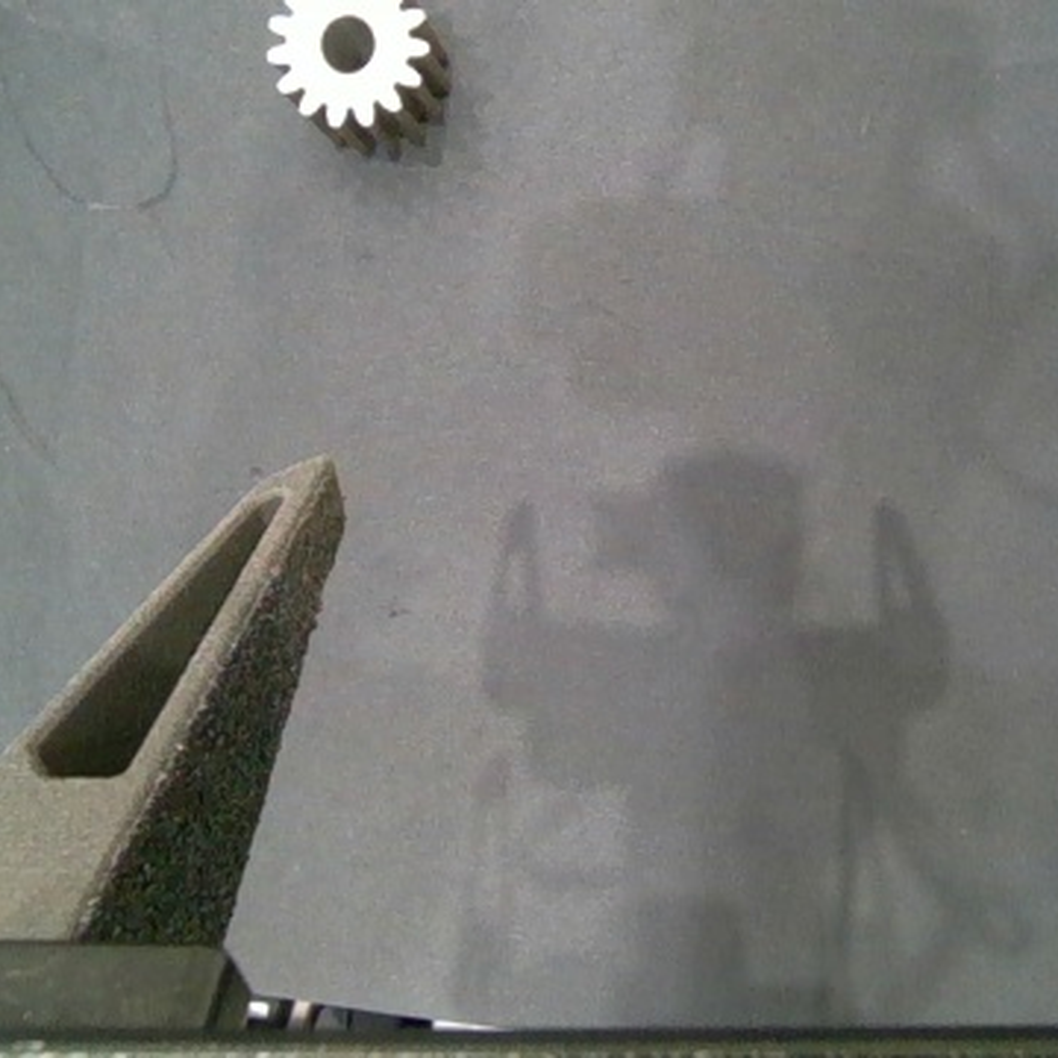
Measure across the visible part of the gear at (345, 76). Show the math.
Physical span ≈ 4.2 cm
Edge pixels: (283, 76), (448, 76)
Apparent span = 448 - 283 = 165 px
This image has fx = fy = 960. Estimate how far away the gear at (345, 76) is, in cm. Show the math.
Distance = focal length * physical span / apparent span = 960 * 4.2 / 165 = 24.4 cm
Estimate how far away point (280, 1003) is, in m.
0.288
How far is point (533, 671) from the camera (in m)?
0.277
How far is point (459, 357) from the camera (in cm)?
27.3
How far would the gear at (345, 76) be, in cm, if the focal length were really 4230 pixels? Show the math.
Distance = focal length * physical span / apparent span = 4230 * 4.2 / 165 = 107.7 cm
